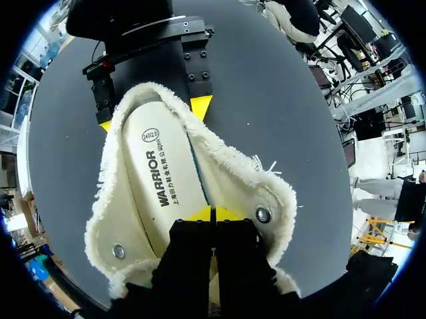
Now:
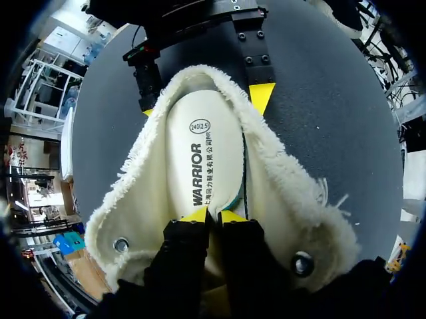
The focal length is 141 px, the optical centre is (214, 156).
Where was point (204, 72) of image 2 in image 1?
[152, 89]
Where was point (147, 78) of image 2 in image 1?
[103, 93]
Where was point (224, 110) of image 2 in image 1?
[171, 120]
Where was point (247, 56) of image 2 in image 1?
[190, 73]
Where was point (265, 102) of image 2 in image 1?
[204, 111]
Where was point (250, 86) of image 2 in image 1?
[191, 99]
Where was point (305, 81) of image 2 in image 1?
[242, 91]
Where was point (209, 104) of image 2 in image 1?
[158, 117]
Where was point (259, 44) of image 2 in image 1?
[202, 62]
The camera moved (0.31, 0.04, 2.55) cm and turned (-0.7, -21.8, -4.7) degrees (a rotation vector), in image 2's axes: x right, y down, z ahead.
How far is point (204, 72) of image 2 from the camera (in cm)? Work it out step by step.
Match in image 1: (152, 89)
Lens distortion: too large to triangulate
Depth: about 9.0 cm
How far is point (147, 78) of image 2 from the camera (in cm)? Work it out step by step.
Match in image 1: (103, 93)
Lens distortion: too large to triangulate
Depth: about 10.5 cm
